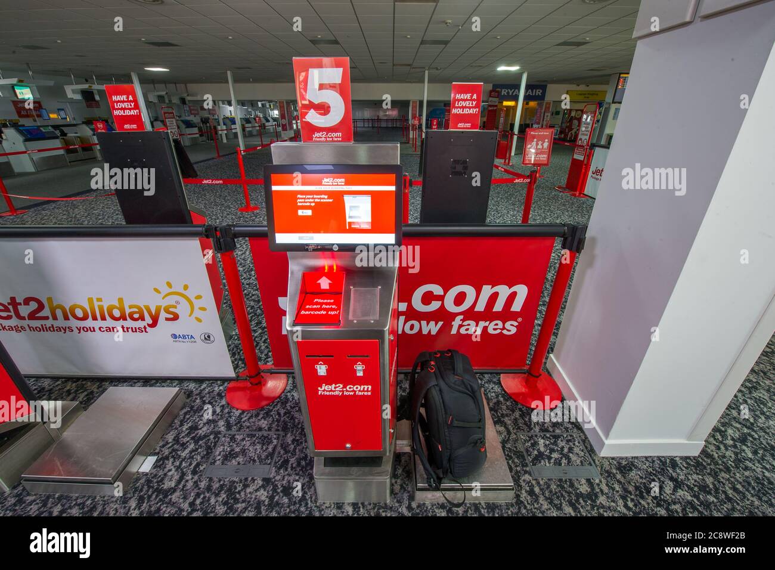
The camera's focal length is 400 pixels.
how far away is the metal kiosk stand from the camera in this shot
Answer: 140cm
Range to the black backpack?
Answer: 155cm
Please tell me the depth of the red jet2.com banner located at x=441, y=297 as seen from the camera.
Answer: 202cm
